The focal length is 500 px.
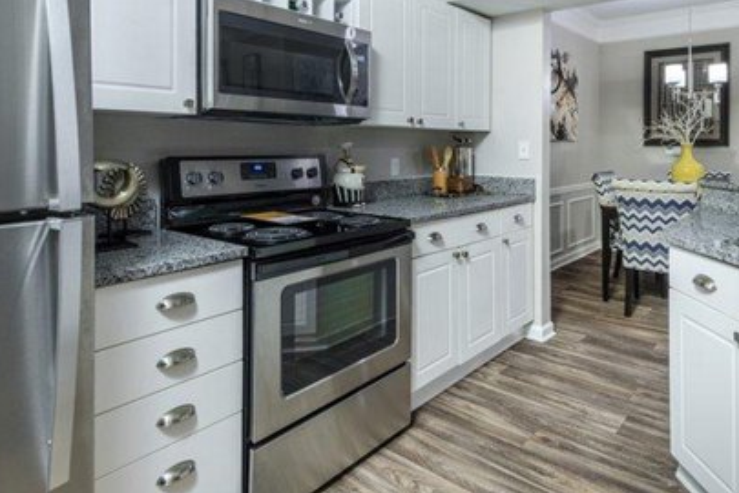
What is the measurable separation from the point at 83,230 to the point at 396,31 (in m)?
1.90

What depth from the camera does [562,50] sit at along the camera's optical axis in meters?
5.08

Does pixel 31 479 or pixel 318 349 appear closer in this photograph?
pixel 31 479

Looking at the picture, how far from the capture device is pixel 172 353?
151 centimetres

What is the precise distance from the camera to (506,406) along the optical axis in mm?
2421

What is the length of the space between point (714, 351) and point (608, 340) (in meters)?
1.73

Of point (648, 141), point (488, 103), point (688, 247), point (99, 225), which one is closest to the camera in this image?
point (688, 247)

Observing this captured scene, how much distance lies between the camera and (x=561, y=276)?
4719mm

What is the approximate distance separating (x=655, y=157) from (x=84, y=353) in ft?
20.0

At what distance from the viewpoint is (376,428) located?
83.0 inches

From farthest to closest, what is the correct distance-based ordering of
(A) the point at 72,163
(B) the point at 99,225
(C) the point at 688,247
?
(B) the point at 99,225, (C) the point at 688,247, (A) the point at 72,163

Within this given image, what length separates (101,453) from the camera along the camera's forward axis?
1419mm

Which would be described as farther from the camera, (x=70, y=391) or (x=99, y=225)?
(x=99, y=225)

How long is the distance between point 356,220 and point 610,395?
5.14 ft

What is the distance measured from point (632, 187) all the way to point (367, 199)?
1.96 meters

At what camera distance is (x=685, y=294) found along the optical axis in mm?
1630

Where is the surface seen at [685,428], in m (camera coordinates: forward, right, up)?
(1.68, 1.12, -0.64)

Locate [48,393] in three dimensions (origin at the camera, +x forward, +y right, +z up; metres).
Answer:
(1.15, -0.64, -0.30)

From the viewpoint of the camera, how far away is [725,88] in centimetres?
502

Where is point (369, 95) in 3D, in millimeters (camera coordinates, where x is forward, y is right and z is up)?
(2372, 11, 715)

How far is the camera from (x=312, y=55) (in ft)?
6.89

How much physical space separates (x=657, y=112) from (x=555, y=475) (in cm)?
511

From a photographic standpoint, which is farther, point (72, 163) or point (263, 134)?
point (263, 134)
